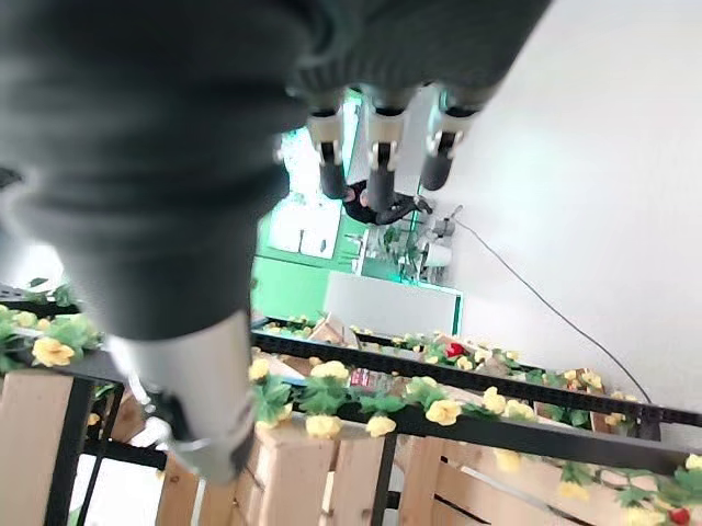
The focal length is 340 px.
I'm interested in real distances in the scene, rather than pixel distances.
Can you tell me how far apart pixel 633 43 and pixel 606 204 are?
0.704 meters

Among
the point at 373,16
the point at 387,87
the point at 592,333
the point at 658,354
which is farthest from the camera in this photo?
the point at 592,333

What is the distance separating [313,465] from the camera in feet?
1.146

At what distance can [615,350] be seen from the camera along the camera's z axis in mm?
1137

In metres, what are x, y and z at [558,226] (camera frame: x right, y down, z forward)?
(1.045, -0.254, 1.627)

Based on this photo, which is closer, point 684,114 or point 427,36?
point 427,36

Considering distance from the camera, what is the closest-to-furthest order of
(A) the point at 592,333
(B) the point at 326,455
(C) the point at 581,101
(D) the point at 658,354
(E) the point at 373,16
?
1. (E) the point at 373,16
2. (B) the point at 326,455
3. (D) the point at 658,354
4. (A) the point at 592,333
5. (C) the point at 581,101

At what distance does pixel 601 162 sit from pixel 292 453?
5.621ft

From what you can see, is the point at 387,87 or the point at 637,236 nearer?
the point at 387,87

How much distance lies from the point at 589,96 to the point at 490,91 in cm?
207.1

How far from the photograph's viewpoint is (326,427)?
0.355 meters

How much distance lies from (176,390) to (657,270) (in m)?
1.419

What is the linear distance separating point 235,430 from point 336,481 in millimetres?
326

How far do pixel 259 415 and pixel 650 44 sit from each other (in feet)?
6.254

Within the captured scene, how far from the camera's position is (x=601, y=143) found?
4.807ft

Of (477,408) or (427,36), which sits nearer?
(427,36)

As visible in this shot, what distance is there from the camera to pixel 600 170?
56.38 inches

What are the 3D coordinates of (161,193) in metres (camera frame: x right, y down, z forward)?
(-0.025, -0.013, 0.051)

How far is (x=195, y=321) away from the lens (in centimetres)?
6.7

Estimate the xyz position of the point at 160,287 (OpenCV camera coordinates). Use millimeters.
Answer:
(-30, 1, 61)

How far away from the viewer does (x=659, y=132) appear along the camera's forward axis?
1178mm

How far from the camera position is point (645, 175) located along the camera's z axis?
1204 mm

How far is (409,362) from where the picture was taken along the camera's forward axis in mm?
733
